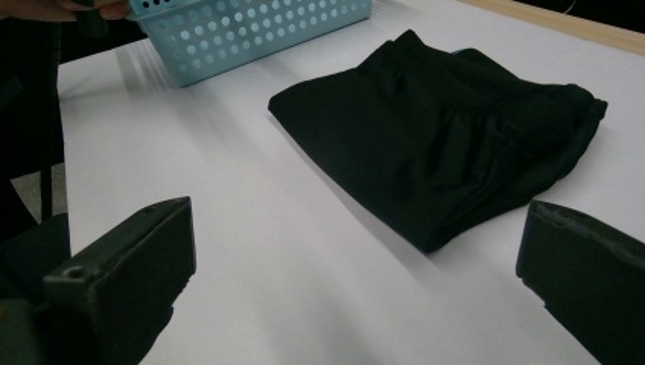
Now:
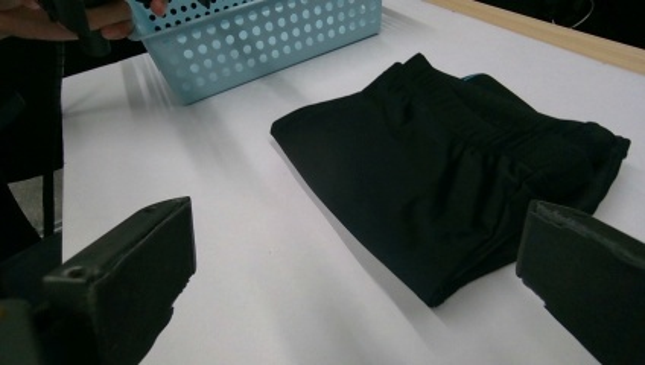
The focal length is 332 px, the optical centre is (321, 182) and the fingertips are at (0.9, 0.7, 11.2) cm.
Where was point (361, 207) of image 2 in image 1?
[358, 170]
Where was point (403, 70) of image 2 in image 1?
[395, 47]
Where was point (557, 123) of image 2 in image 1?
[539, 88]
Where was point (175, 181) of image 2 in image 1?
[175, 157]
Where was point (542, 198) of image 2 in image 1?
[528, 153]
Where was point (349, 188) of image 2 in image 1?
[346, 154]
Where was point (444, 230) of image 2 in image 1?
[437, 184]
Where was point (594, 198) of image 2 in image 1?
[574, 153]
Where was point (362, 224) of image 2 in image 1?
[360, 184]
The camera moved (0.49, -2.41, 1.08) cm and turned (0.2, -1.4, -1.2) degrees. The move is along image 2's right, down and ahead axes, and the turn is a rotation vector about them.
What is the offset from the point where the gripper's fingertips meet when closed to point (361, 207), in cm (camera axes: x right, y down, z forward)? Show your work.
Match in image 1: (358, 170)
Lens distortion: small
Corrected for the turn = (358, 170) rotated by (-0.2, 1.4, 1.2) degrees = (366, 172)
Parallax in y = 172 − 207 = -35 px
Pixels from centre = 172 − 182 = -10 px
Depth = (focal length × move down − pixels from centre × move ahead) / parallax = (332 × (-2.41) − (-10) × 1.08) / (-35) = (-800.12 − (-10.8)) / (-35) = -789.32 / (-35) = 22.6 cm
Right of the camera = (x − centre x) × depth / focal length = (361 − 321) × 22.6 / 332 = 2.7 cm
Down from the camera = (y − centre y) × depth / focal length = (207 − 182) × 22.6 / 332 = 1.7 cm
From the fingertips = (right, down, depth) − fingertips = (2.7, 1.7, 22.6) − (0.9, 0.7, 11.2) = (1.8, 1.0, 11.4) cm
If I closed now, would that point be between the fingertips? no
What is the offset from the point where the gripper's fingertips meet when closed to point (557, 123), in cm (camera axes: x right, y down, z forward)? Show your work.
Match in image 1: (539, 88)
Lens distortion: small
Corrected for the turn = (539, 88) rotated by (-0.2, 1.4, 1.2) degrees = (553, 92)
Parallax in y = 92 − 123 = -31 px
Pixels from centre = 92 − 182 = -90 px
Depth = (focal length × move down − pixels from centre × move ahead) / parallax = (332 × (-2.41) − (-90) × 1.08) / (-31) = (-800.12 − (-97.2)) / (-31) = -702.92 / (-31) = 22.7 cm
Right of the camera ≈ 16.3 cm
Down from the camera ≈ -4.0 cm
From the fingertips = (right, down, depth) − fingertips = (16.3, -4.0, 22.7) − (0.9, 0.7, 11.2) = (15.4, -4.7, 11.5) cm
If I closed now, would that point be between the fingertips? no
